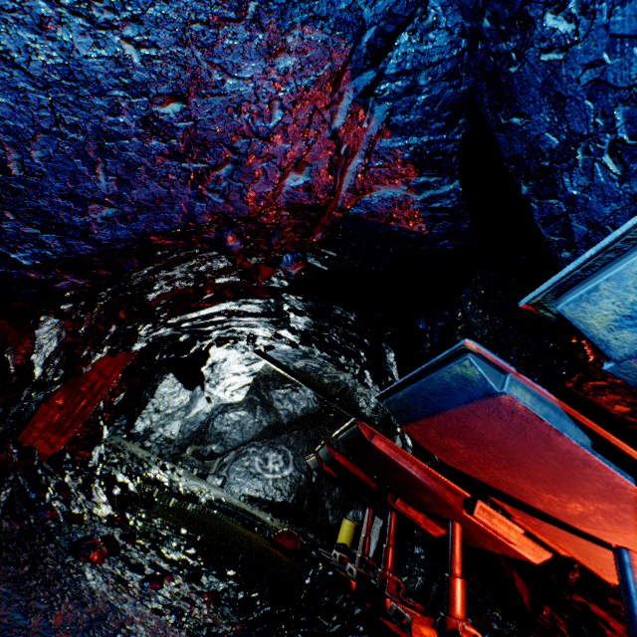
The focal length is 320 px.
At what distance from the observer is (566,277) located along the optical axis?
1281 mm

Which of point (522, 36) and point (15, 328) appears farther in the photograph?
point (15, 328)

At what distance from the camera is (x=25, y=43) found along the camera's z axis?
133cm

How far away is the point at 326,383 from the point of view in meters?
16.2

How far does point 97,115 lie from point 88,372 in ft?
13.9

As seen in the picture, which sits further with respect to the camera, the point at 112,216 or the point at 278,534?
the point at 278,534

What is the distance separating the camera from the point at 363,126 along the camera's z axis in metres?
2.03

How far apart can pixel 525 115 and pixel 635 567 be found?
352 cm

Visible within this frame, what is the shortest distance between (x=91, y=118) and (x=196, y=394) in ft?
44.8

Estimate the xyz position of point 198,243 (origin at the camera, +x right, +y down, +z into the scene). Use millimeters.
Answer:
(-829, -519, 2201)

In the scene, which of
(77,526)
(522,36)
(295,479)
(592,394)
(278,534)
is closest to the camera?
(522,36)

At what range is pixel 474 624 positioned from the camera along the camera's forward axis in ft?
21.4

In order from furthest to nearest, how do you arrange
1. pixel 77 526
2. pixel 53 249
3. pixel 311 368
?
1. pixel 311 368
2. pixel 77 526
3. pixel 53 249

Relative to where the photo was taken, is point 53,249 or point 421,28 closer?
point 421,28

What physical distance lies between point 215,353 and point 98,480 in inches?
182

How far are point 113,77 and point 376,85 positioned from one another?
4.54 ft

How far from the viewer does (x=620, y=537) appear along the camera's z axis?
2.52 m

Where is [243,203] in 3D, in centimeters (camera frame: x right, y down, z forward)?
(-48, -74, 204)

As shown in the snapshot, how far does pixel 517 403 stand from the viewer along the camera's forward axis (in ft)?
7.00

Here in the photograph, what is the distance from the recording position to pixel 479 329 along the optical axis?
3.27 m

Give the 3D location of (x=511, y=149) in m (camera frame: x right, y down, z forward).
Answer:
(0.85, -0.75, 1.41)

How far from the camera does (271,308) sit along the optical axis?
468 centimetres

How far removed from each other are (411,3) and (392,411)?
3.27 metres
